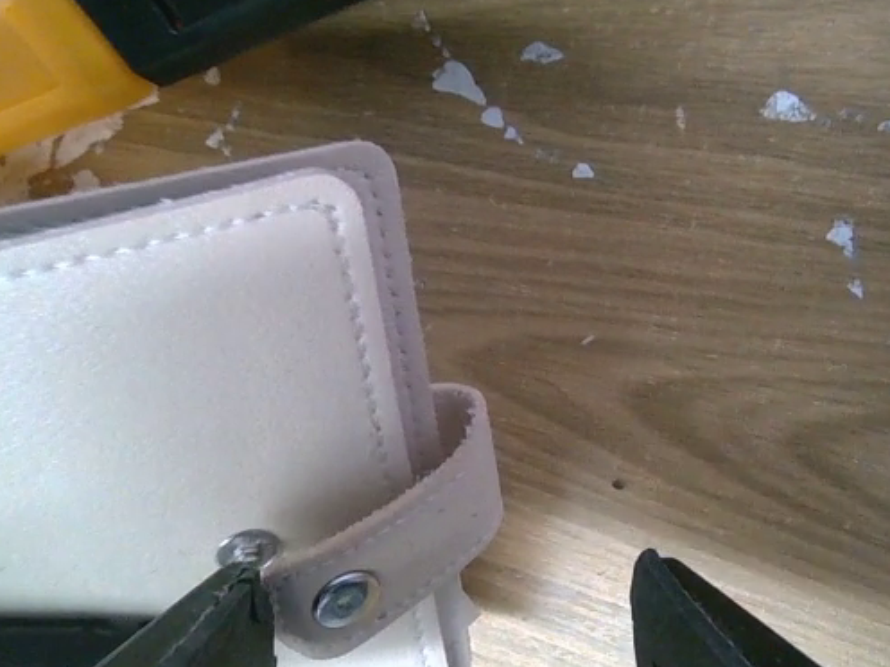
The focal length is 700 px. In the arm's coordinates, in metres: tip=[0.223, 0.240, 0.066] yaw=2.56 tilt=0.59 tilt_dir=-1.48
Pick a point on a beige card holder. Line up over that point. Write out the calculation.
Beige card holder: pixel (130, 375)
Going straight down, the gripper lands at: (557, 513)
Offset right in the picture ≈ -0.028 m
Offset up in the picture ≈ 0.032 m
Picture right, in the arm's axes = (cos(yaw), sin(yaw)) = (cos(2.56), sin(2.56)) = (-0.836, 0.549)
Picture up, in the arm's axes = (-sin(yaw), cos(yaw)) = (-0.549, -0.836)
Move = offset right × picture right + offset up × picture up = -0.028 × (-0.836, 0.549) + 0.032 × (-0.549, -0.836) = (0.006, -0.042) m
New position = tip + move = (0.223, 0.240) + (0.006, -0.042) = (0.229, 0.198) m
Distance to move = √(0.006² + (-0.042)²) = 0.042 m
Already lined up (within 0.02 m)? 0.042 ≥ 0.02, so no
